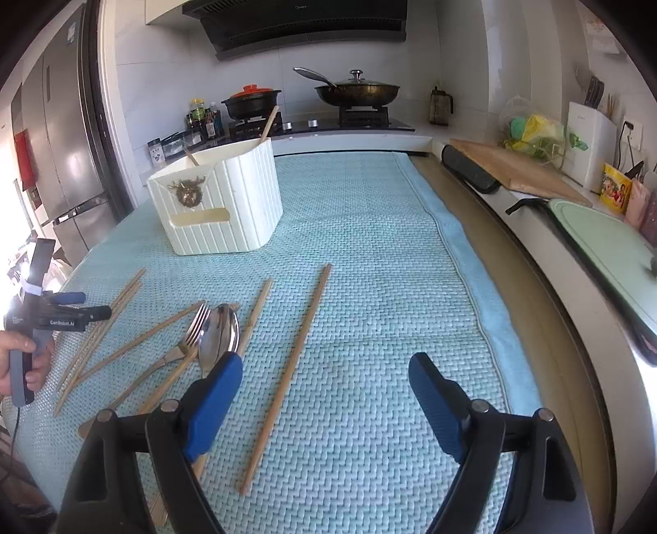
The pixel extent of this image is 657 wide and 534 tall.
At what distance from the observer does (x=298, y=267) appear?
0.282 meters

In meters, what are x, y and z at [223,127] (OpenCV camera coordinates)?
(-0.529, -0.820, 1.060)

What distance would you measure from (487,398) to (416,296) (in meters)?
0.119

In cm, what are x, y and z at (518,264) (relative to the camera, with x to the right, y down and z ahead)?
(25.3, -2.6, 25.9)

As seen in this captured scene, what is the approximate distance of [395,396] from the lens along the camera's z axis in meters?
0.164

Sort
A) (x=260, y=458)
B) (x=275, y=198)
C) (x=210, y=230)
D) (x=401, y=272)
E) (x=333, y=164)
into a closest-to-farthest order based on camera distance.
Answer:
(x=260, y=458)
(x=401, y=272)
(x=210, y=230)
(x=275, y=198)
(x=333, y=164)

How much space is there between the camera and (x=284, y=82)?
93.0 cm

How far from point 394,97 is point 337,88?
0.221 metres

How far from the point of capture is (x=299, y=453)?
0.139 meters

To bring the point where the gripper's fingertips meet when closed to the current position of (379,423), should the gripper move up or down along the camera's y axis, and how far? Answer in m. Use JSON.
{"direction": "down", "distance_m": 0.059}

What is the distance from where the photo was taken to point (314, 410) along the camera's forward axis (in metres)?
0.164

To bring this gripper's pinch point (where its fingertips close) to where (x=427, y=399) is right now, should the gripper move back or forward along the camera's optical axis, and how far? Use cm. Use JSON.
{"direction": "back", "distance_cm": 4.3}

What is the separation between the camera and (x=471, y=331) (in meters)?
0.199

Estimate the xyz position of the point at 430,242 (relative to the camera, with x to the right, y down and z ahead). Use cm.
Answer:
(13.6, -5.3, 30.3)

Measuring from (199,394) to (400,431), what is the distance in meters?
0.133

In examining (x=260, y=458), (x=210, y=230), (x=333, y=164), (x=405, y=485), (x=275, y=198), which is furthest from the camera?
(x=333, y=164)

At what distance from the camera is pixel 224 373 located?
9.2cm

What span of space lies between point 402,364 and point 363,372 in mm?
32

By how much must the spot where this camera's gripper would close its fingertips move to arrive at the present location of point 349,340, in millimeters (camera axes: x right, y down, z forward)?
(20, 10, 78)

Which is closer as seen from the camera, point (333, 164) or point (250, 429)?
point (250, 429)

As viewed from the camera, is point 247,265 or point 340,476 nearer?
point 340,476

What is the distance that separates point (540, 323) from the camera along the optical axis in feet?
0.620

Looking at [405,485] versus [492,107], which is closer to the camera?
[405,485]

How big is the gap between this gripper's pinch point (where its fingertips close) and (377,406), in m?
0.068

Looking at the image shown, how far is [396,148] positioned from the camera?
24.60 inches

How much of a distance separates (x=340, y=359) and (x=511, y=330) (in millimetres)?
166

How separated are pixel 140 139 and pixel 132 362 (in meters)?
0.946
